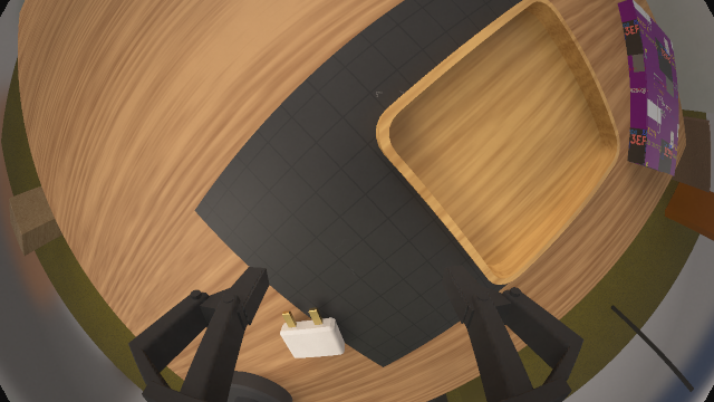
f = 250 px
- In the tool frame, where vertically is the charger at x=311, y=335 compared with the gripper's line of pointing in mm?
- Go 84 mm down.
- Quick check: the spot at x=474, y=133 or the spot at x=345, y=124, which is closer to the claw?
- The spot at x=345, y=124 is nearer.
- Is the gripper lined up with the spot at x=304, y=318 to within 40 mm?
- No.
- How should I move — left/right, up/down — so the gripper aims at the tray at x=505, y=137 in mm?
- Slide 98 mm to the right and 61 mm up.
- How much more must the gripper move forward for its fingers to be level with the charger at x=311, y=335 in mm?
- Estimated 40 mm.
